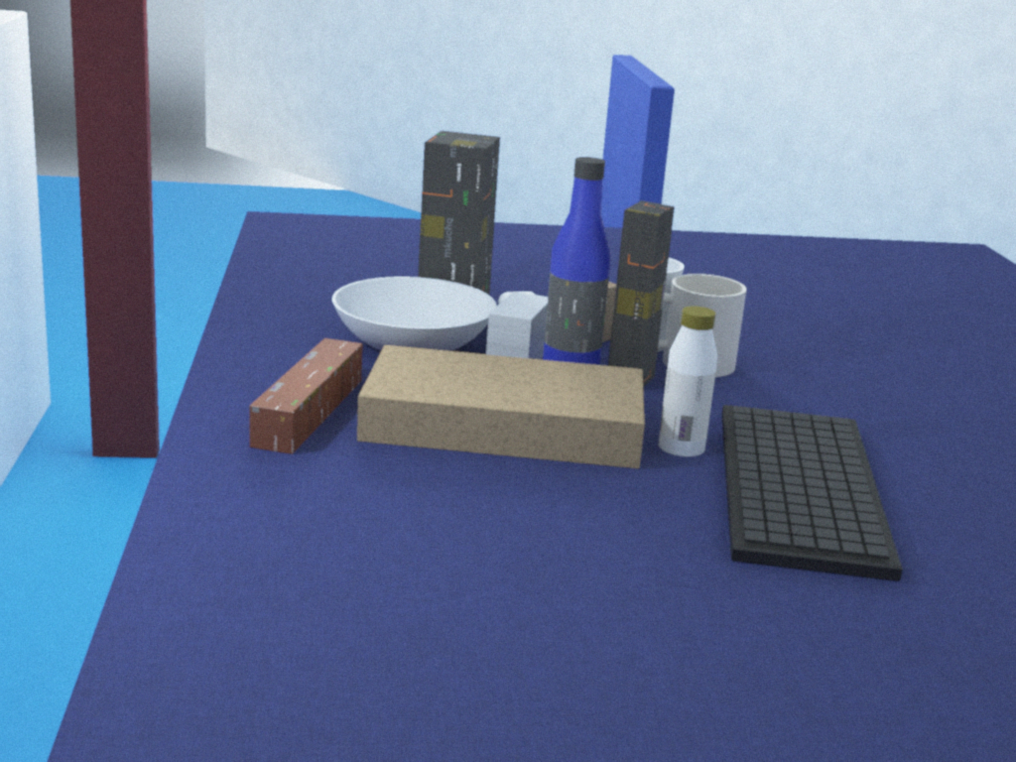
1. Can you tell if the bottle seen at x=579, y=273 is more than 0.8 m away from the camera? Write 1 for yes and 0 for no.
1
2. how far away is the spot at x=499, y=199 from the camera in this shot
The distance between the lens and the spot at x=499, y=199 is 5.21 m.
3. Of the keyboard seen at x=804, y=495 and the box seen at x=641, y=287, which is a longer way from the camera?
Comparing the box seen at x=641, y=287 and the keyboard seen at x=804, y=495, the more distant object is the box.
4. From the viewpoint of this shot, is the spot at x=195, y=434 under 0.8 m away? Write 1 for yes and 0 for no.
0
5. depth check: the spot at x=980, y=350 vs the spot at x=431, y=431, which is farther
Given the spot at x=980, y=350 and the spot at x=431, y=431, the farther one from the lens is the spot at x=980, y=350.
